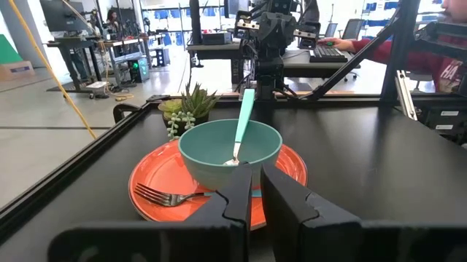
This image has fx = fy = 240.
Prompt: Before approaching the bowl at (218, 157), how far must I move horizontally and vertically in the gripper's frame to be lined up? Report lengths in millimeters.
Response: The sideways and vertical offset from the gripper's axis to the bowl at (218, 157) is 40 mm to the left and 123 mm down.

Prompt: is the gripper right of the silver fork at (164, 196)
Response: Yep.

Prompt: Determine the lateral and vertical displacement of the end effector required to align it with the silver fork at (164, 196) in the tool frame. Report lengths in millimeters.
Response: Move 109 mm to the left and 139 mm down.

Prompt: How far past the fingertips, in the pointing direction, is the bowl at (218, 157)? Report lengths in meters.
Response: Roughly 0.272 m ahead of the tips.

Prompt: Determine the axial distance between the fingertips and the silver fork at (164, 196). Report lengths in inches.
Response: 7.0 in along the approach axis.

